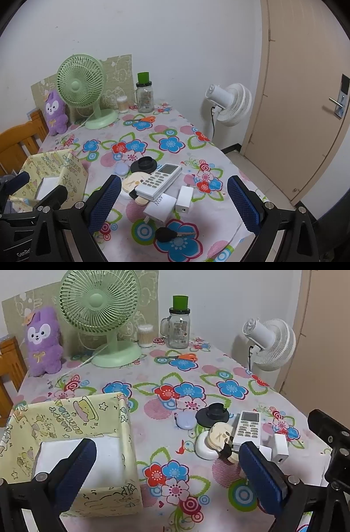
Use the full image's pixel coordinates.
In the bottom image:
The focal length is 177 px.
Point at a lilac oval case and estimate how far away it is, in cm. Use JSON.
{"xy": [184, 421], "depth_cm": 32.9}
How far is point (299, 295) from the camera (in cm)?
84.9
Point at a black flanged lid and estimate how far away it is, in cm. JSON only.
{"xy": [212, 414], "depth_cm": 33.2}
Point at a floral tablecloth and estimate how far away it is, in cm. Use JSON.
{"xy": [165, 368], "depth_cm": 50.2}
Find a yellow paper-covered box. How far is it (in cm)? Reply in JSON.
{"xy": [66, 448], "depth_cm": 26.5}
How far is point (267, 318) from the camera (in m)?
0.905
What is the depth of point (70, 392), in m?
0.411
